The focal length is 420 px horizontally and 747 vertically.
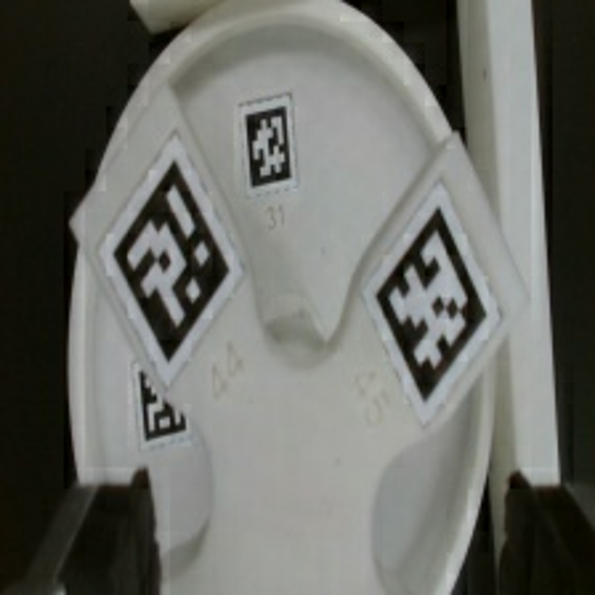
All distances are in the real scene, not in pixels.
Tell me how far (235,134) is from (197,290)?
0.111 m

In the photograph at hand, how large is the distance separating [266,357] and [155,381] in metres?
0.027

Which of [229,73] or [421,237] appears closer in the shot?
[421,237]

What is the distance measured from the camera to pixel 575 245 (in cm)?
21.9

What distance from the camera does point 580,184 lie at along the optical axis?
21.8 cm

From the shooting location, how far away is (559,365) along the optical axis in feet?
0.728

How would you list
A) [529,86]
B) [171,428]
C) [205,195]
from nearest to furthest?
[205,195]
[529,86]
[171,428]

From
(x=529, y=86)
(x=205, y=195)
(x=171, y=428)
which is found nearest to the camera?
(x=205, y=195)

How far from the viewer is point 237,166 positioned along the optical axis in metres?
0.204

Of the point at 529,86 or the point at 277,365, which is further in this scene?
the point at 529,86

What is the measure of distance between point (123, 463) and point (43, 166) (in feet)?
0.294

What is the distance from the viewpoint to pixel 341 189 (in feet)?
0.680

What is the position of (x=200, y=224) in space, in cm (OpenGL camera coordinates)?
(-2.4, 0.9, -9.9)

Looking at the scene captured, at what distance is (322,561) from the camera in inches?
4.13

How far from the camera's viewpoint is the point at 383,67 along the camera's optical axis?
0.197 meters

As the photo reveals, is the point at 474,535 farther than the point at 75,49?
Yes

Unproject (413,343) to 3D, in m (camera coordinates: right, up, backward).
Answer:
(0.027, -0.007, -0.103)

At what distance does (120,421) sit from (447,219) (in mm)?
169

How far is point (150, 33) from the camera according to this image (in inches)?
7.97

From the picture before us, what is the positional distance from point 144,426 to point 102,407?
0.067 feet

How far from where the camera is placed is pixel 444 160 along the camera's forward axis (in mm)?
101

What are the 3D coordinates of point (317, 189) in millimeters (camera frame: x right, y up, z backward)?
(8, 29, -207)

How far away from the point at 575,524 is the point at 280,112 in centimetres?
16.0
